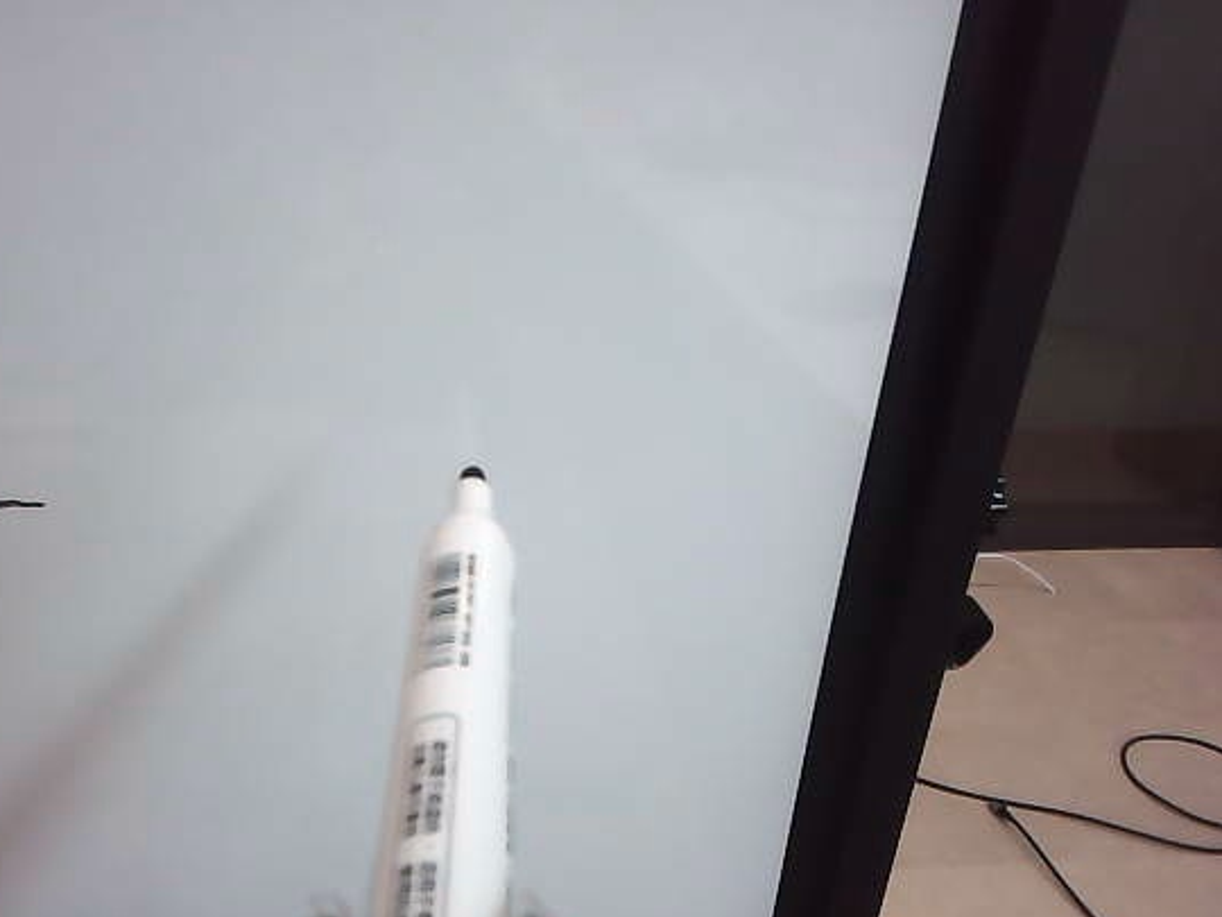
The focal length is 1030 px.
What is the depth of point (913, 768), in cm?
37.2
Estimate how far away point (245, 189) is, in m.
0.28
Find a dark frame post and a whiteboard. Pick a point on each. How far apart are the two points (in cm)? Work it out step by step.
Dark frame post: pixel (1030, 57), depth ≈ 26.5 cm
Whiteboard: pixel (204, 277), depth ≈ 29.1 cm
Offset across the image ≈ 22.5 cm
Depth offset = 29.1 - 26.5 = 2.6 cm
Distance = √(offset across the image² + depth offset²) = √(22.5² + 2.6²) = 22.6 cm
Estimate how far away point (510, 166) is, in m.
0.28
